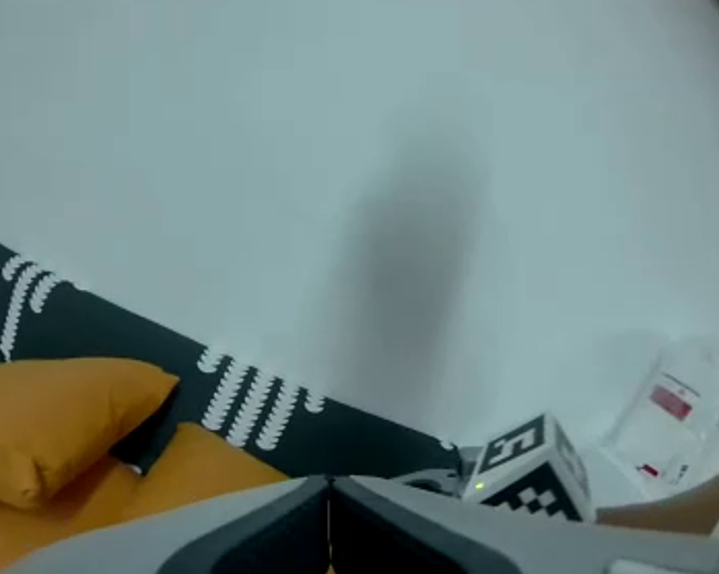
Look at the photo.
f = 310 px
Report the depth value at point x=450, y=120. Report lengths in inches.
Judging by eye, point x=450, y=120 is 25.8 inches from the camera.
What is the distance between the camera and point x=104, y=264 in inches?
The camera sees point x=104, y=264 at a depth of 23.9 inches.
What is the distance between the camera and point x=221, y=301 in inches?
The camera is separated from point x=221, y=301 by 26.0 inches.
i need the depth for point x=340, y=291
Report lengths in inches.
The camera depth at point x=340, y=291 is 27.2 inches.
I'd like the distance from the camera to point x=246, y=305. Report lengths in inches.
Looking through the camera, point x=246, y=305 is about 26.3 inches away.
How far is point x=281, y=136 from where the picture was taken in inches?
Looking through the camera, point x=281, y=136 is about 24.3 inches away.
